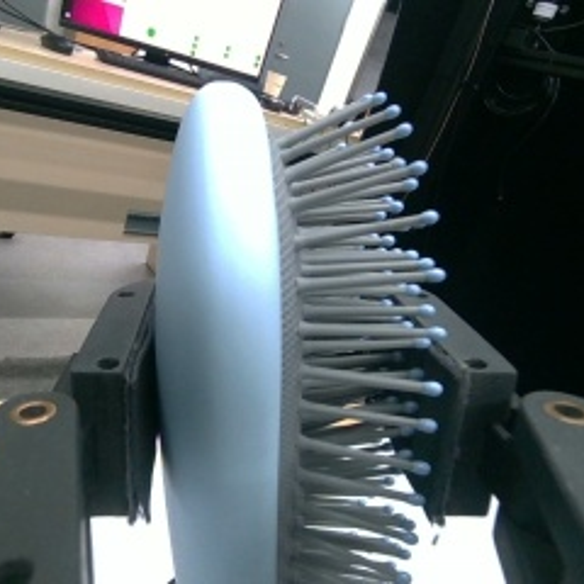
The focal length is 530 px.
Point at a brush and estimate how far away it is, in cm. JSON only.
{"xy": [295, 390], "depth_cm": 7.5}
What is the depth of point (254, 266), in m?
0.071
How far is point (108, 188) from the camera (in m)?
1.340
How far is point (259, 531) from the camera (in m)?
0.069
